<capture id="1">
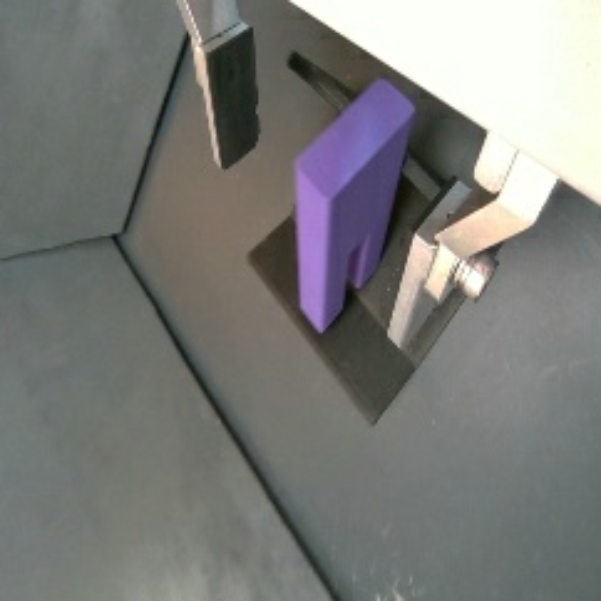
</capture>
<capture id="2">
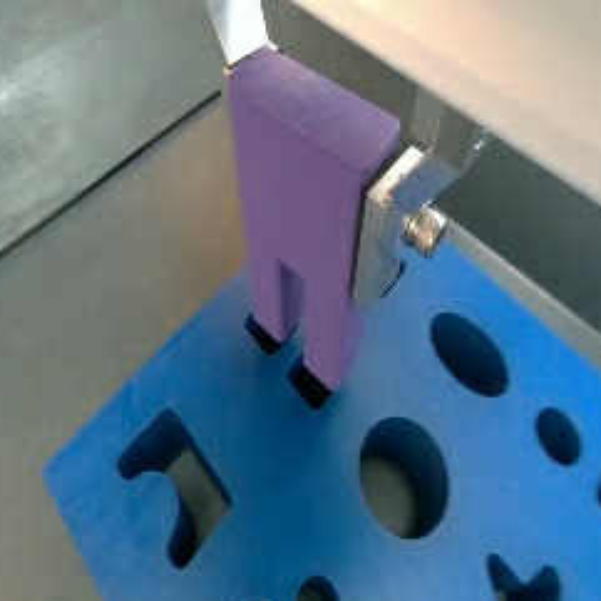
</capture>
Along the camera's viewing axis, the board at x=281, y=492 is 177 mm out.
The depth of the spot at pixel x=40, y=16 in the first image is 306 mm.
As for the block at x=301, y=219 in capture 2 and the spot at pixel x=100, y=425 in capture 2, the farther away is the spot at pixel x=100, y=425 in capture 2.
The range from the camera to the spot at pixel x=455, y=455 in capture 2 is 188 mm.
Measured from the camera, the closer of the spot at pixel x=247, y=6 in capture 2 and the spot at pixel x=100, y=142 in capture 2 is the spot at pixel x=247, y=6 in capture 2.
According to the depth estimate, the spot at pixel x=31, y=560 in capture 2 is 203 mm from the camera.
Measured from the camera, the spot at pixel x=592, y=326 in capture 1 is 202 mm away.
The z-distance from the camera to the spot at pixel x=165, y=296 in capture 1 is 374 mm.
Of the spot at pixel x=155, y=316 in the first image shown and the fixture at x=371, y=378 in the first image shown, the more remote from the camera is the spot at pixel x=155, y=316 in the first image shown.
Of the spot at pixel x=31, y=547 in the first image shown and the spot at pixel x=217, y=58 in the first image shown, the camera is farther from the spot at pixel x=31, y=547 in the first image shown.
